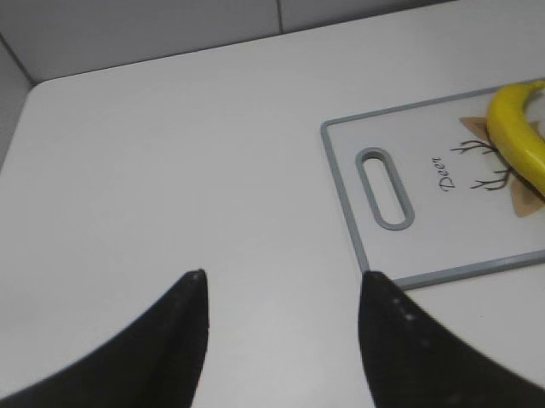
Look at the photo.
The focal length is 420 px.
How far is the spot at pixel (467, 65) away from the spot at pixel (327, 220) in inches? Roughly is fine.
around 12 in
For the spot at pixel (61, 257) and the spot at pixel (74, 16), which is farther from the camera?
the spot at pixel (74, 16)
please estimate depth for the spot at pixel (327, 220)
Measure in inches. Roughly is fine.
around 18 in
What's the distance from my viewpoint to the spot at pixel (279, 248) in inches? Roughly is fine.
around 17 in
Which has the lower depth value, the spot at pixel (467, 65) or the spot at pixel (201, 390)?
the spot at pixel (201, 390)
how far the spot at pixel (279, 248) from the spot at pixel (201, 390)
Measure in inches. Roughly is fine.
around 6 in
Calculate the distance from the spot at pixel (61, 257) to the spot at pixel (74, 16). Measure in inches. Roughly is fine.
around 14 in
